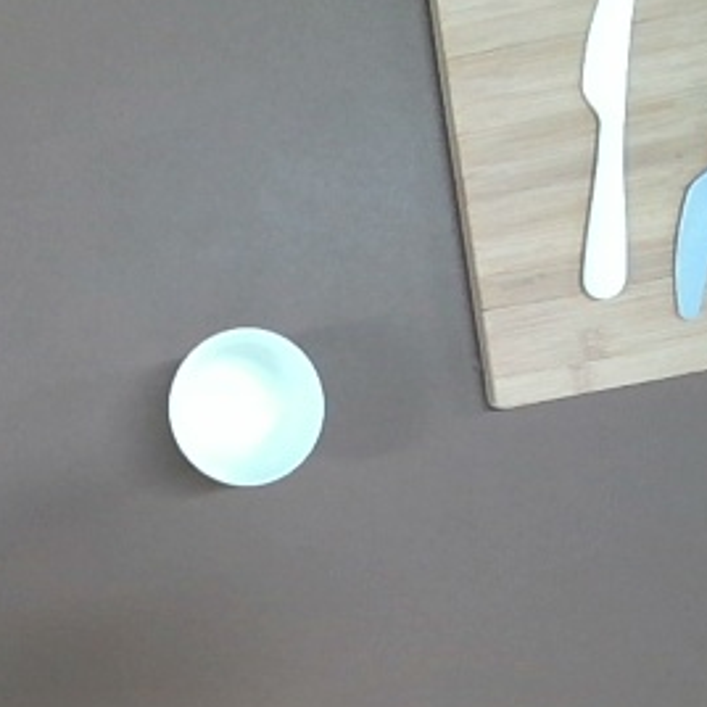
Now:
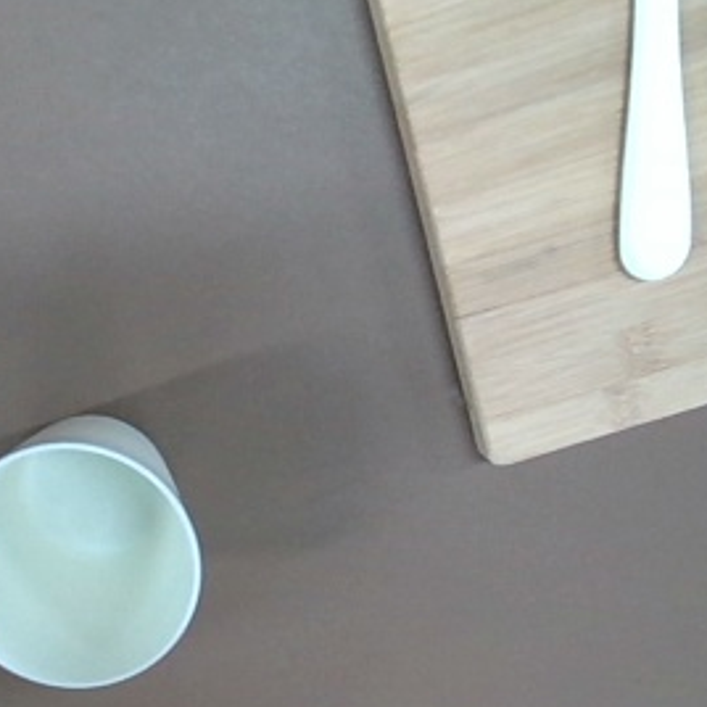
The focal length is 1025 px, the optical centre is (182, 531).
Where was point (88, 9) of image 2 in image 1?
[283, 104]
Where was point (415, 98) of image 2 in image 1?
[469, 176]
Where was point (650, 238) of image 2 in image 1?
[601, 274]
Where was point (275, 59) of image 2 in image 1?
[388, 146]
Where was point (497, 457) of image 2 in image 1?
[500, 403]
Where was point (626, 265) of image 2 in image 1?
[586, 289]
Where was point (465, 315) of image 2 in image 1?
[487, 308]
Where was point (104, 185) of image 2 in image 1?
[276, 207]
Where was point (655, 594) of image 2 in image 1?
[595, 515]
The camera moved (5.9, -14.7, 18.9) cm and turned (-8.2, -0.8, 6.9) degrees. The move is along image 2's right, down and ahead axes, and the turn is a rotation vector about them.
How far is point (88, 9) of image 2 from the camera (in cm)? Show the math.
In image 1: (283, 104)
Lens distortion: small
Without the rotation = (283, 104) rotated by (8.2, 0.8, -6.9) degrees = (240, -92)
Disparity in x = 240 - 88 = 152 px
Pixels from centre = 240 - 182 = 58 px
Depth = (focal length * move right - pixels from centre * move ahead) / disparity = (1025 * 5.9 - 58 * 18.9) / 152 = (6047.5 - 1096.2) / 152 = 4951.3 / 152 = 32.6 cm
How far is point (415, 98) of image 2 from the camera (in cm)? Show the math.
In image 1: (469, 176)
Lens distortion: small
Without the rotation = (469, 176) rotated by (8.2, 0.8, -6.9) degrees = (447, -36)
Disparity in y = -36 - 98 = -134 px
Pixels from centre = -36 - 531 = -567 px
Depth = (focal length * move down - pixels from centre * move ahead) / disparity = (1025 * (-14.7) - (-567) * 18.9) / (-134) = (-15067.5 - (-10716.3)) / (-134) = -4351.2 / (-134) = 32.5 cm
